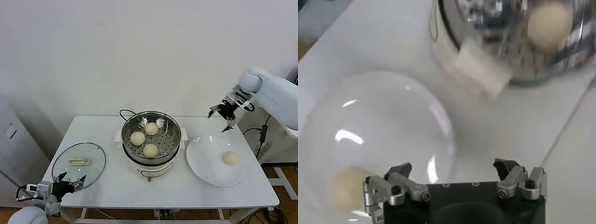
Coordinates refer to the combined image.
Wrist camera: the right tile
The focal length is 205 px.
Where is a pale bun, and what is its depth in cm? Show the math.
Position in the image: (347, 186)
Edge pixels: (344, 209), (353, 167)
Apparent size = √((353 - 344)² + (209 - 167)²) = 43 px
Real size ≈ 8.4 cm
Depth = focal length × real size / apparent size = 205 × 8.4 / 43 = 40.0 cm
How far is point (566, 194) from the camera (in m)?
0.55
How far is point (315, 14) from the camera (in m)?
0.84
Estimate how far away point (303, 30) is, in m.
0.84
